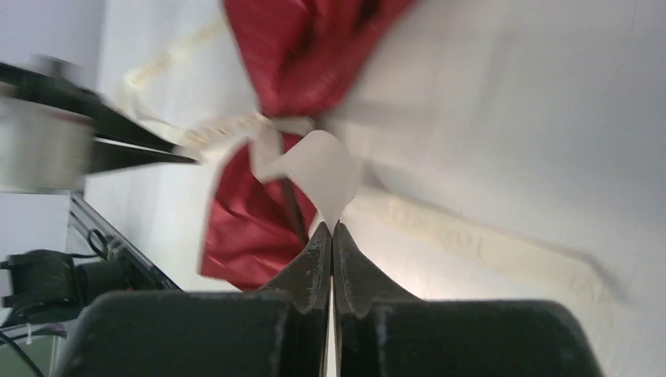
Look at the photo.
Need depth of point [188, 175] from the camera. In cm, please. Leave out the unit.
42.4
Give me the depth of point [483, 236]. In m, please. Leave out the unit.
0.212
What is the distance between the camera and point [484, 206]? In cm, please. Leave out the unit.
21.1
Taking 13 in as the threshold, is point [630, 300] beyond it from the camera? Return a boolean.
False
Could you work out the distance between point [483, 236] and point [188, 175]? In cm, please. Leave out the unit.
35.2
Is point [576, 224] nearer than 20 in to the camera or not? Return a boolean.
True
